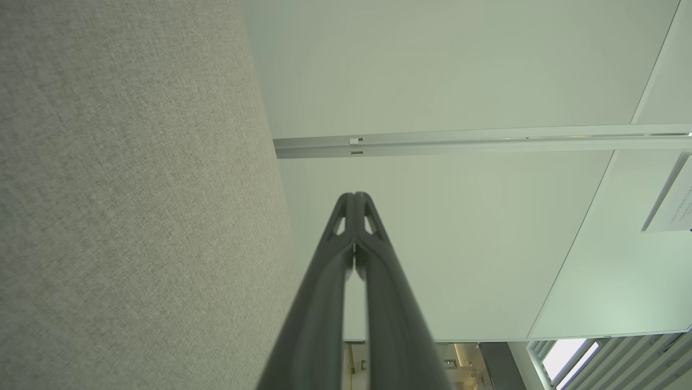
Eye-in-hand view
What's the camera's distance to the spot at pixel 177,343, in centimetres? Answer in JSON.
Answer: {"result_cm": 19.1}
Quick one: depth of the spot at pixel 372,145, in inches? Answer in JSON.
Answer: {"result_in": 30.2}
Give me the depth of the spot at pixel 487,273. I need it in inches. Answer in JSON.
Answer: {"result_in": 40.3}
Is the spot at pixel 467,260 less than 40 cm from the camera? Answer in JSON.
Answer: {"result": false}
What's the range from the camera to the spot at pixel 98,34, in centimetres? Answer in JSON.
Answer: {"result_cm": 13.6}
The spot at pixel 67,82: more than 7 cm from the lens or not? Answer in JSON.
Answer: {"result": true}
